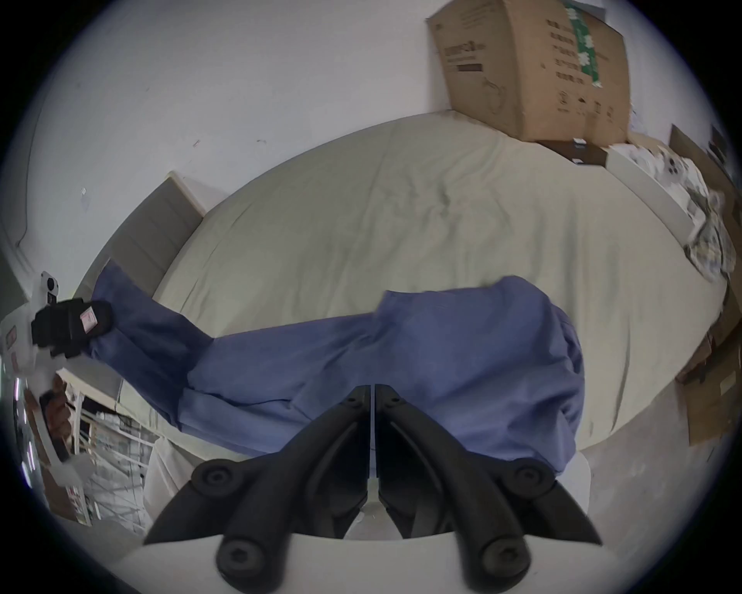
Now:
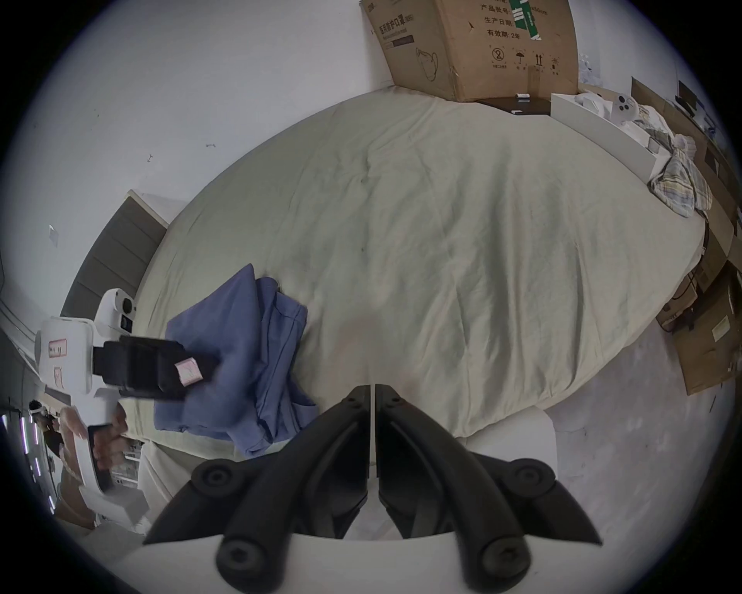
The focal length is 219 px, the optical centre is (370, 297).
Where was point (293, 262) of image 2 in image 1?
[371, 288]
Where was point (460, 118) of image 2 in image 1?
[527, 162]
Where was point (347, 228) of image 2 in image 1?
[431, 263]
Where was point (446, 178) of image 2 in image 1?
[525, 229]
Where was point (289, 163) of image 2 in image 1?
[352, 176]
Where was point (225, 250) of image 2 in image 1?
[281, 256]
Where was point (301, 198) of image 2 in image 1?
[373, 218]
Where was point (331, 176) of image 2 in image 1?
[405, 202]
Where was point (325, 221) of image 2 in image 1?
[406, 250]
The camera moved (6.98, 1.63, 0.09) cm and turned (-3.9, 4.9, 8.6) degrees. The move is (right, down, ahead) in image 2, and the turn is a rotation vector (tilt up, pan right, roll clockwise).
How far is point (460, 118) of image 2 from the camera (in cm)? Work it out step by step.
In image 1: (527, 162)
Lens distortion: too large to triangulate
Depth ≈ 32.3 cm
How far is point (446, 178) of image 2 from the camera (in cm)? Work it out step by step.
In image 1: (525, 229)
Lens distortion: too large to triangulate
Depth ≈ 24.0 cm
